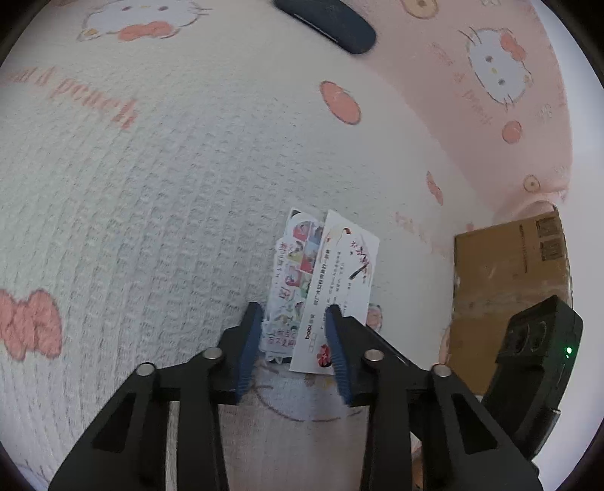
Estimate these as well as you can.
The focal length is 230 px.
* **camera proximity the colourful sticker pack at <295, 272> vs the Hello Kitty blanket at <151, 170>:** the Hello Kitty blanket
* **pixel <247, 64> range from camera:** 141 mm
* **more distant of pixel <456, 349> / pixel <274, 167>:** pixel <456, 349>
